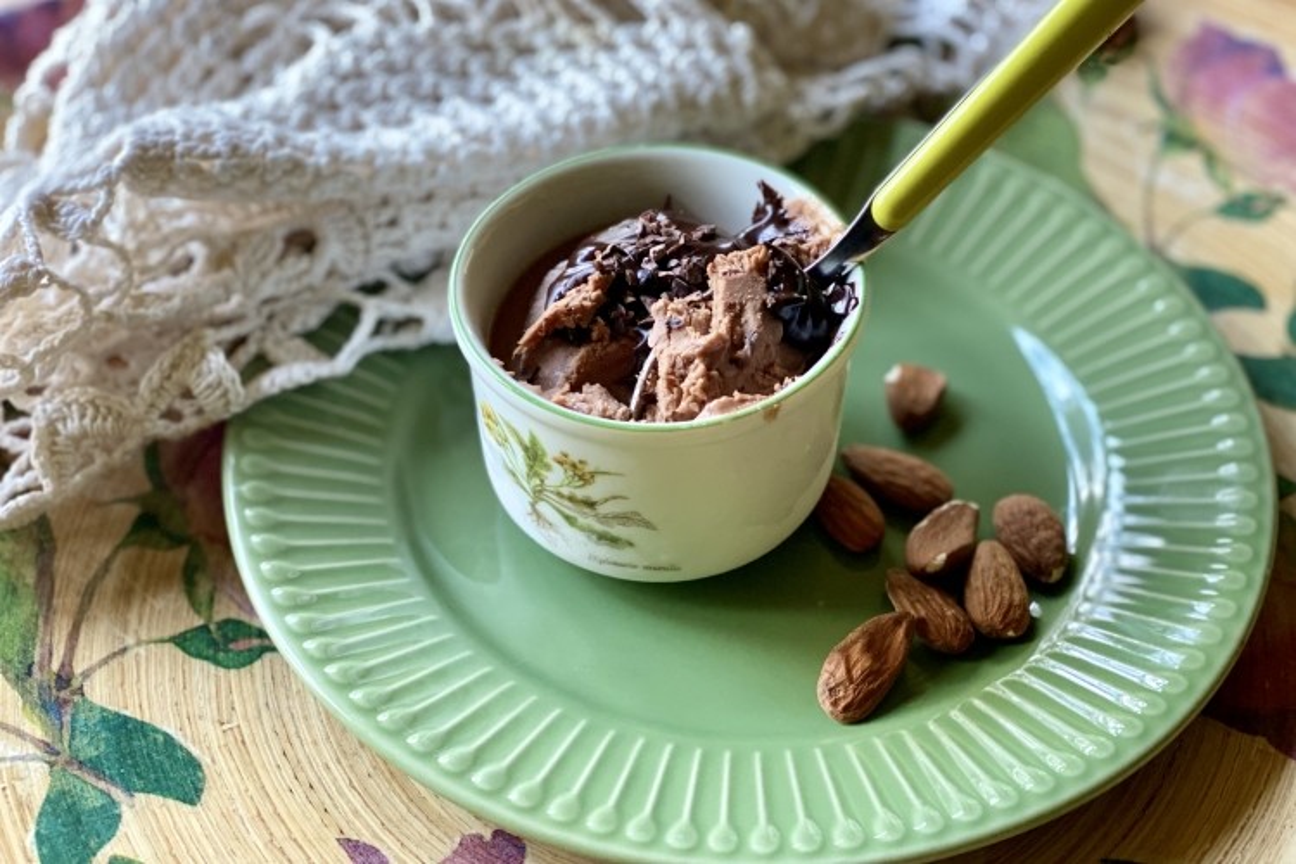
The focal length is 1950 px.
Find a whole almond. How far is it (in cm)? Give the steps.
Pixel: (864, 666)
Edge pixels: (828, 714), (906, 612)
Apparent size = sqrt((906 - 828)^2 + (714 - 612)^2) = 128 px
Real size: about 2.4 cm
Distance from the camera = focal length * real size / apparent size = 1950 * 2.4 / 128 = 36.6 cm
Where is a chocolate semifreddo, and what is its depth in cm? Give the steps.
Pixel: (674, 315)
Edge pixels: (491, 349), (844, 280)
Apparent size = sqrt((844 - 491)^2 + (349 - 280)^2) = 360 px
Real size: about 6.8 cm
Distance from the camera = focal length * real size / apparent size = 1950 * 6.8 / 360 = 36.8 cm
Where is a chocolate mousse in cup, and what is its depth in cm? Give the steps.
Pixel: (657, 356)
Edge pixels: (636, 149), (678, 578)
Apparent size = sqrt((678 - 636)^2 + (578 - 149)^2) = 431 px
Real size: about 8.2 cm
Distance from the camera = focal length * real size / apparent size = 1950 * 8.2 / 431 = 37.1 cm
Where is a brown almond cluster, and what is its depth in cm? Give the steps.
Pixel: (933, 559)
Edge pixels: (864, 717), (944, 379)
Apparent size = sqrt((944 - 864)^2 + (717 - 379)^2) = 347 px
Real size: about 6.8 cm
Distance from the camera = focal length * real size / apparent size = 1950 * 6.8 / 347 = 38.2 cm
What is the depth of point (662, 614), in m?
0.38
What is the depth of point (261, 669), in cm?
37.5
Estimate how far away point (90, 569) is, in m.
0.39
